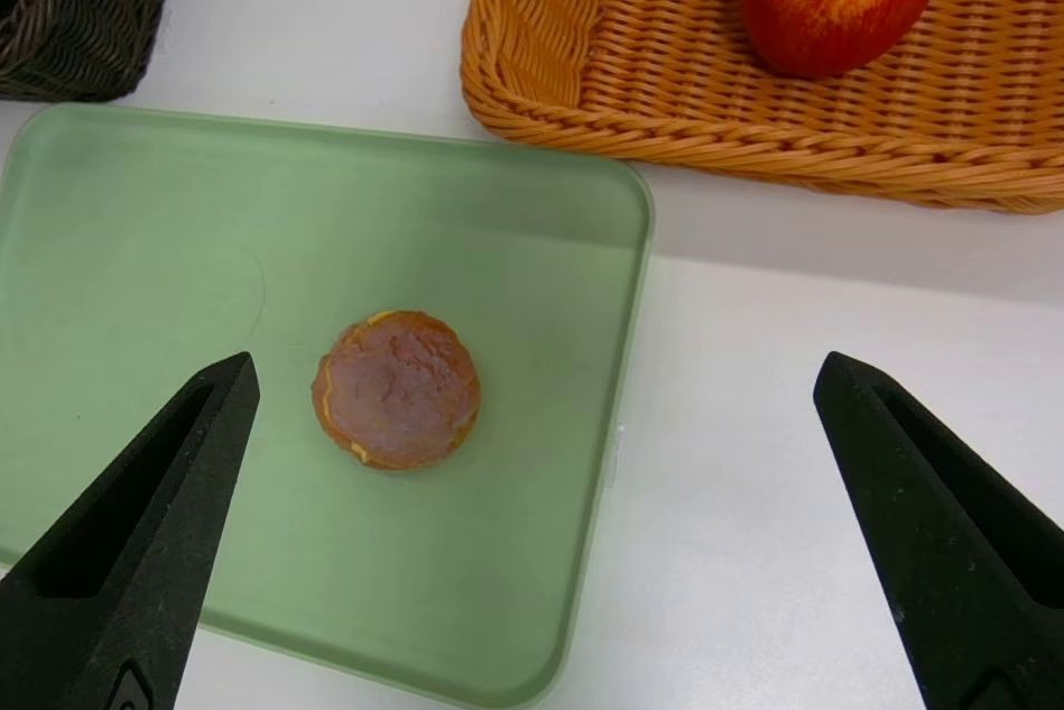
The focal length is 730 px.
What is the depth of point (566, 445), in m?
0.349
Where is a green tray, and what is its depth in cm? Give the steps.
Position in the image: (199, 239)
Edges: (223, 631), (334, 129)
Apparent span = sqrt((334 - 223)**2 + (631 - 129)**2) = 514 px
True span ~ 27.5 cm
Depth = focal length * true span / apparent span = 730 * 27.5 / 514 = 39.1 cm
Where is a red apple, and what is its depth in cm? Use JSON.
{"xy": [816, 37], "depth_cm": 29.5}
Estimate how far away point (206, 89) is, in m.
0.431
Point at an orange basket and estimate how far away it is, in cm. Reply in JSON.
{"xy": [1016, 110], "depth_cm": 32.0}
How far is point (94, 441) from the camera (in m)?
0.404
